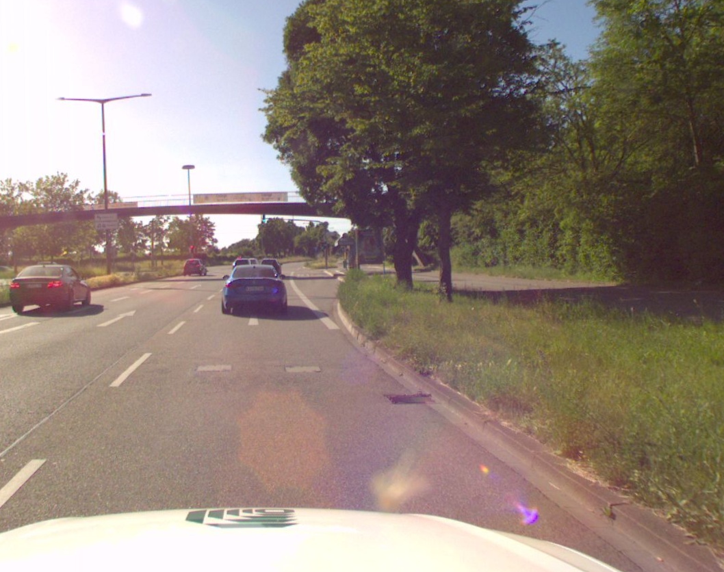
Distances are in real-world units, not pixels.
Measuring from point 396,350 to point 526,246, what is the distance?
24.3m

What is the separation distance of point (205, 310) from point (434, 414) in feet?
47.9

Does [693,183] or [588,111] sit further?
[588,111]

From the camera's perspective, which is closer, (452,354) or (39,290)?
(452,354)

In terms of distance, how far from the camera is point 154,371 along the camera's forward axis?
9.05 metres

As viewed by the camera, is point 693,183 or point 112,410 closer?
point 112,410

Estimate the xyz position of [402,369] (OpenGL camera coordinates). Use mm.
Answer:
(410, -1109, -9311)

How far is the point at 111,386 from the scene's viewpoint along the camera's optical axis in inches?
312

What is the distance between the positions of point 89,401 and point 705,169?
2049 centimetres

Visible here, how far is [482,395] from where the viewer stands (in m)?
6.62

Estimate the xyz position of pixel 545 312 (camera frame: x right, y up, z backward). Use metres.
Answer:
(3.59, -0.52, -15.01)

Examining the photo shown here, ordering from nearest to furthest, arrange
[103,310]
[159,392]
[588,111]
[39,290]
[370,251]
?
[159,392] → [39,290] → [103,310] → [588,111] → [370,251]

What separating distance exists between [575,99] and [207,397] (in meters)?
21.7

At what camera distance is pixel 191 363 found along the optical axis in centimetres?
986

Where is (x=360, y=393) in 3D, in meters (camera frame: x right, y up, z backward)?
(-0.12, -1.23, -7.96)

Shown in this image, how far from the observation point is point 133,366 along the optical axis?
30.9 feet

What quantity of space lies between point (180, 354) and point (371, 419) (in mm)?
5123

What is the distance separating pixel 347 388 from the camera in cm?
819

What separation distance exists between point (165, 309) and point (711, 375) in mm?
16938

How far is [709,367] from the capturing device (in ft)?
25.5

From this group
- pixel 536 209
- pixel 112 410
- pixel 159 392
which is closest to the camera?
pixel 112 410

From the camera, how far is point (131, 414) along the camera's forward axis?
654cm

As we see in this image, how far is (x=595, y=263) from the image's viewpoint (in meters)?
27.3
